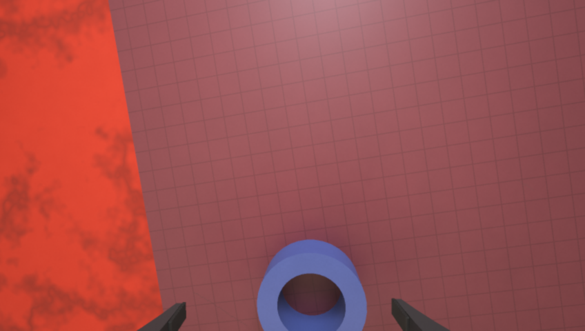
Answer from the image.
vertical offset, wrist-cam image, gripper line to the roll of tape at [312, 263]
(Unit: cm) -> Around 2.0 cm up, I think.
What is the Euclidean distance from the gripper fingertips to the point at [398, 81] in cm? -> My estimate: 12.2 cm.
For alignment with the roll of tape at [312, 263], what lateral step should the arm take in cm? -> 1.1 cm right, approximately.
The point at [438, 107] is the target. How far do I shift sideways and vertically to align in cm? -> 7.5 cm right and 9.4 cm up, roughly.
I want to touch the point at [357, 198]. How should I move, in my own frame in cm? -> The move is 3.5 cm right, 4.8 cm up and 1.7 cm forward.
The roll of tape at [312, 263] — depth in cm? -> Its depth is about 12.4 cm.
